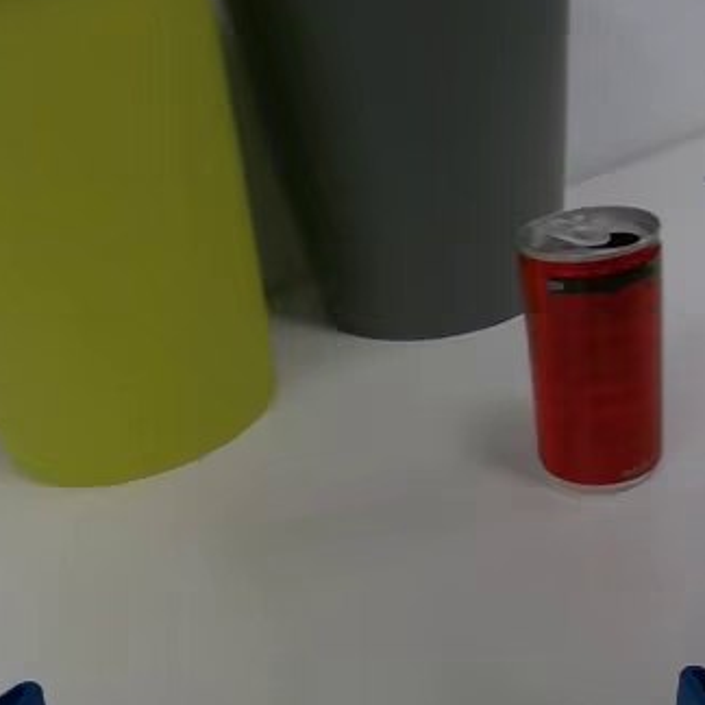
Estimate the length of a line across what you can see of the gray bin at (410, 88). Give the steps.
True size ≈ 16.6 cm
Edges: (271, 146), (564, 78)
Apparent size = √((564 − 271)² + (146 − 78)²) = 301 px
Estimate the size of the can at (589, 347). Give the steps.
True size ≈ 11.1 cm
Edges: (589, 207), (589, 488)
Apparent size = 488 − 207 = 281 px
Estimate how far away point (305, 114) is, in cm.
45.1
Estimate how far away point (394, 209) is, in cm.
46.5
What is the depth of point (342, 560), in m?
0.35
